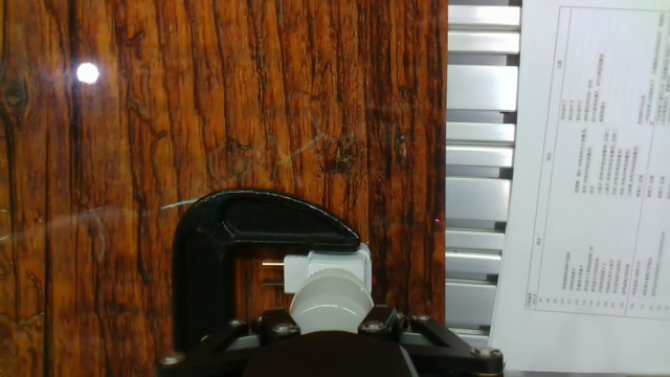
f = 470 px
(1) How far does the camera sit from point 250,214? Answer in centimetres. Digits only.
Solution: 34.0
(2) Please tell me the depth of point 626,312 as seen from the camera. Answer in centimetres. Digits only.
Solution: 34.5
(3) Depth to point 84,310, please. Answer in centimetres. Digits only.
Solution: 37.3
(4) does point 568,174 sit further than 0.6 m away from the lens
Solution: No
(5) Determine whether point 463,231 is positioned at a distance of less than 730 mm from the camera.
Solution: Yes
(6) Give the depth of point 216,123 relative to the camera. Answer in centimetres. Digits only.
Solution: 34.6
